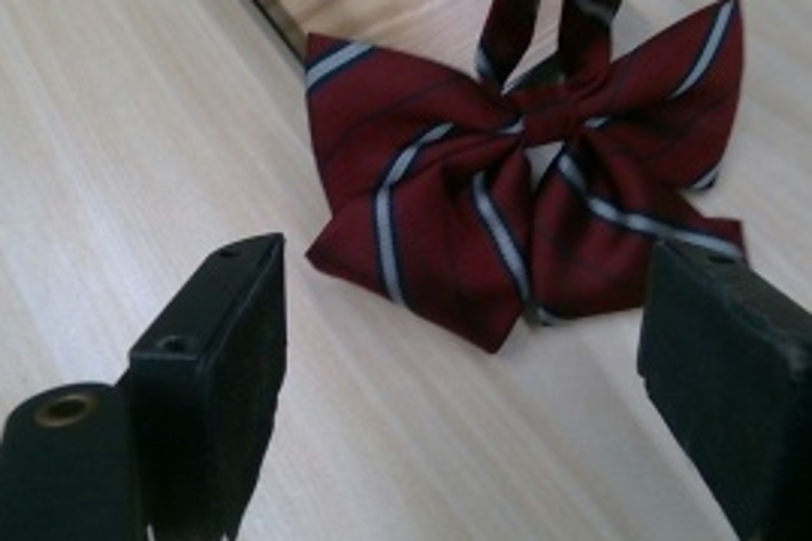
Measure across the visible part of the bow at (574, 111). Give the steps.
True span ≈ 12.8 cm
Endpoints: (309, 111), (735, 111)
Apparent span = 735 - 309 = 426 px
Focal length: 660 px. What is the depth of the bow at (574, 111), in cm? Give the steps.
Distance from the camera = focal length × true span / apparent span = 660 × 12.8 / 426 = 19.8 cm
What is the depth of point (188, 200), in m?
0.23
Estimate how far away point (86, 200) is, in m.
0.23
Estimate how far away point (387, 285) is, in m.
0.19
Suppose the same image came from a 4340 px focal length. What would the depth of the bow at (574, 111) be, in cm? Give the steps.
Distance from the camera = focal length × true span / apparent span = 4340 × 12.8 / 426 = 130.4 cm
